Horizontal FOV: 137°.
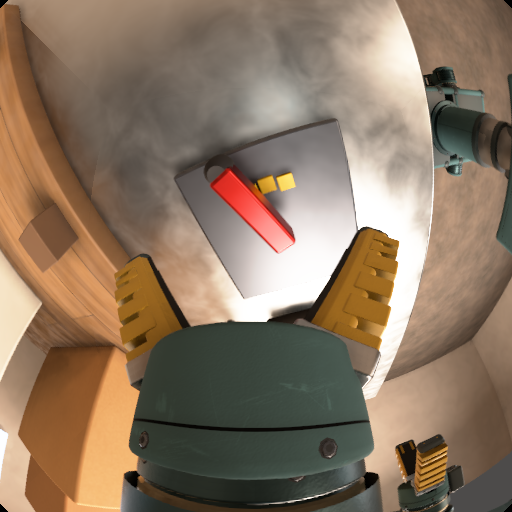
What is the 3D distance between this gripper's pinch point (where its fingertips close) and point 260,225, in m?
0.077

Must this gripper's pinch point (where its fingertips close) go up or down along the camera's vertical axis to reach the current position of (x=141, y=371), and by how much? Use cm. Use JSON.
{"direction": "down", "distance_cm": 3.2}

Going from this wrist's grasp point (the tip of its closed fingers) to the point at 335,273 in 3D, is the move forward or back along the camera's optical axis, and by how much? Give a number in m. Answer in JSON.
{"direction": "back", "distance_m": 0.037}

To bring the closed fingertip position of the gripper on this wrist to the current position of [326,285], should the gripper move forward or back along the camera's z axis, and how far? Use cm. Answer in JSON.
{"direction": "back", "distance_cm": 4.1}

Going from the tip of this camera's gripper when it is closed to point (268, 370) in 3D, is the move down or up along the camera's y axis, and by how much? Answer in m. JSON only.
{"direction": "down", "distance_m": 0.018}

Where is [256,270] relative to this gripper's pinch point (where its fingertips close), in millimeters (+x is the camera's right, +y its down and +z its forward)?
(3, 16, 162)

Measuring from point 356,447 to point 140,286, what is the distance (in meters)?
0.097

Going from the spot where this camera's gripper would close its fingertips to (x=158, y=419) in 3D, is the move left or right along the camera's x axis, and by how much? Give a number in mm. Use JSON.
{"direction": "left", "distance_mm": 17}

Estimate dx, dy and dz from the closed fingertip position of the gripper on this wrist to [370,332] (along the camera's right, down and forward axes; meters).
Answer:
(0.039, 0.022, -0.058)

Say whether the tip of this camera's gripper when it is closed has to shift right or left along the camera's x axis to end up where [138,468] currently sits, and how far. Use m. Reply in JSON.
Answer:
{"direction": "left", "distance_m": 0.025}

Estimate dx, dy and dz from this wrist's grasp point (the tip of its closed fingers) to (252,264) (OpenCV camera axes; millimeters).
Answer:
(-3, 8, 156)

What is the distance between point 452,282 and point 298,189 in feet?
8.134

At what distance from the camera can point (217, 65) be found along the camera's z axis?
0.145 metres

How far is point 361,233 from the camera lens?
0.099 meters

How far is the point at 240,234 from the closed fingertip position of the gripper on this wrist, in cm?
13.3

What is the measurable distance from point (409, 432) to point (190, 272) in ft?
15.822

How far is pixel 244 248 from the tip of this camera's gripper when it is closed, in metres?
0.142

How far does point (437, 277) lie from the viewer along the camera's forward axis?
1.526 meters

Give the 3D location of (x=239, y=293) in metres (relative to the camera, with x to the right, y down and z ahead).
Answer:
(-0.025, 0.057, 0.325)

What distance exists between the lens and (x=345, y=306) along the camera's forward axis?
0.211 ft
